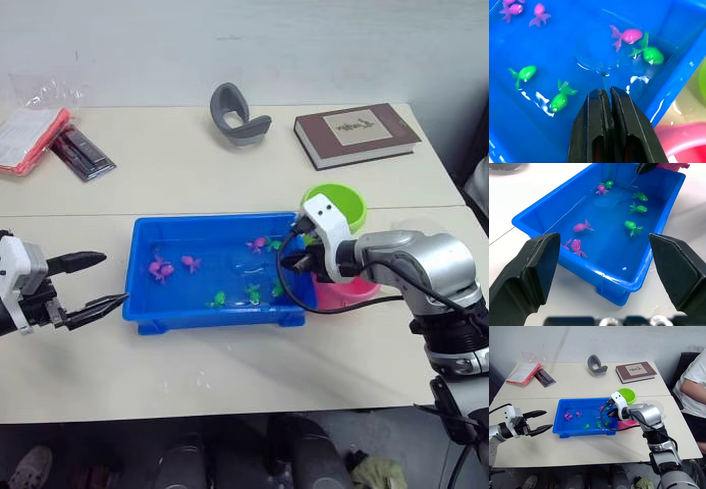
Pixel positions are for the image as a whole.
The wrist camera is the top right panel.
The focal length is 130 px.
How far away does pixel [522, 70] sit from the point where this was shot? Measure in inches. Looks like 6.6 inches.
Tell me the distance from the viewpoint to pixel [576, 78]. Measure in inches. Somewhere near 6.7 inches.
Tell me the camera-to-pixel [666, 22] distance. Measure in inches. 6.2 inches from the camera.
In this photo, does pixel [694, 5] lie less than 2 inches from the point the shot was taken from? No
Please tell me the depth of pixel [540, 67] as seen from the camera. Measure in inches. 7.1 inches from the camera.
